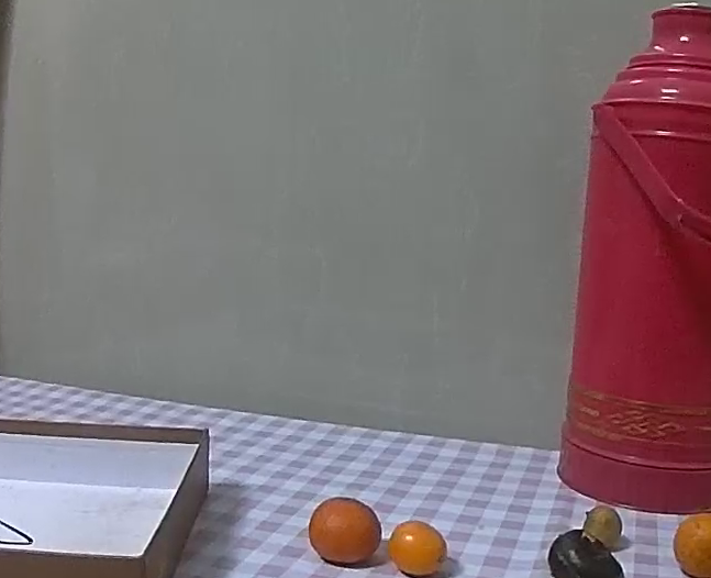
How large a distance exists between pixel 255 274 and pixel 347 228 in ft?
0.349

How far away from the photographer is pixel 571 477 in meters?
0.586

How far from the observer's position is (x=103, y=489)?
54.7 centimetres

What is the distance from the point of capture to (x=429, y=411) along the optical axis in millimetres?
754

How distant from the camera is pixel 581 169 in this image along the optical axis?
691 mm

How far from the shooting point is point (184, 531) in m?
0.469

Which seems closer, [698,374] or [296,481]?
[698,374]

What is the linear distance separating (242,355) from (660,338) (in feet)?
1.422

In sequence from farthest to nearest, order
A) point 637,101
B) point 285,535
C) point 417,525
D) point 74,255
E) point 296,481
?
point 74,255 → point 296,481 → point 637,101 → point 285,535 → point 417,525

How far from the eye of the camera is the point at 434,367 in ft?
2.459

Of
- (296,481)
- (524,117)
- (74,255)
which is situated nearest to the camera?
(296,481)

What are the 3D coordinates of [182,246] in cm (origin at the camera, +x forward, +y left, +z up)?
(83.4, 17.9, 4.6)

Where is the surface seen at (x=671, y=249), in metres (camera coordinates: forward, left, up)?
(0.520, -0.209, 0.029)

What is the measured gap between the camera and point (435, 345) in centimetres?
74.8

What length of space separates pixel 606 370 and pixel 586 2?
33.9 centimetres

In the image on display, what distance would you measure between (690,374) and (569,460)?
12.1 centimetres

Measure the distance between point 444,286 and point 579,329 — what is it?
6.78 inches

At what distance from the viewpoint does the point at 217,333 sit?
2.713ft

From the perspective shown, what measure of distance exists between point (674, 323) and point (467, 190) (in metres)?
0.259

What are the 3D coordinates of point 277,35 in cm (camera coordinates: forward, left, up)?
(78.4, 8.4, 24.9)

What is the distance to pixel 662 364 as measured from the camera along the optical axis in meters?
0.531

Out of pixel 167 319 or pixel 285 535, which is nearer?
pixel 285 535

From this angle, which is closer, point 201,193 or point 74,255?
point 201,193
